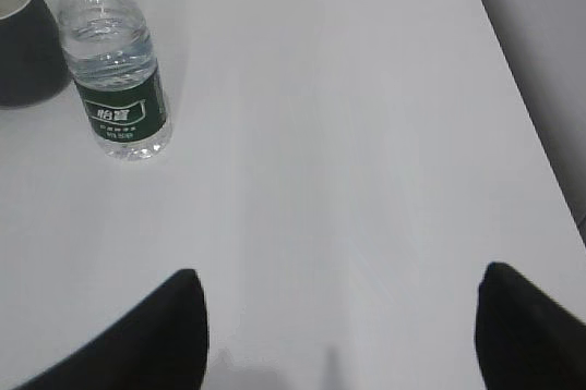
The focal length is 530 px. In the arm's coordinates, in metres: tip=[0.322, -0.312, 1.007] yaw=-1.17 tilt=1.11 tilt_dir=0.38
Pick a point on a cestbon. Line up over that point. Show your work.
Cestbon: at (112, 75)
Where the gripper would land: below the picture
Error right in the picture ≈ -0.143 m
Error up in the picture ≈ 0.232 m
Picture right, in the arm's axes = (cos(yaw), sin(yaw)) = (cos(-1.17), sin(-1.17)) = (0.390, -0.921)
Picture up, in the arm's axes = (-sin(yaw), cos(yaw)) = (0.921, 0.390)
Move = error right · picture right + error up · picture up = -0.143 · (0.390, -0.921) + 0.232 · (0.921, 0.390) = (0.158, 0.222) m
Goal = tip + move = (0.322, -0.312) + (0.158, 0.222) = (0.480, -0.090) m
Distance to move = √(0.158² + 0.222²) = 0.272 m
Lined up already (within 0.02 m)? 0.272 ≥ 0.02, so no
